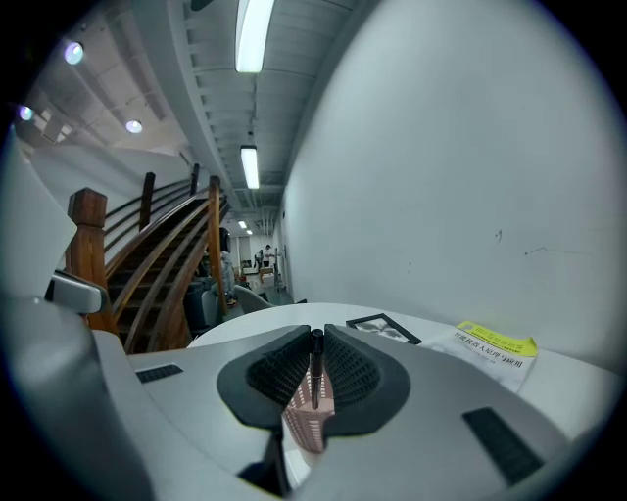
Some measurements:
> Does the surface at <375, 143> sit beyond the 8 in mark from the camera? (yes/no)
Yes
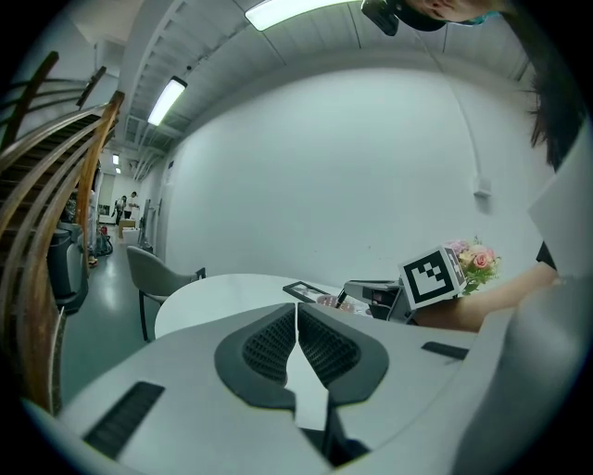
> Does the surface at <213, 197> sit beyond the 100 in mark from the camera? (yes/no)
No
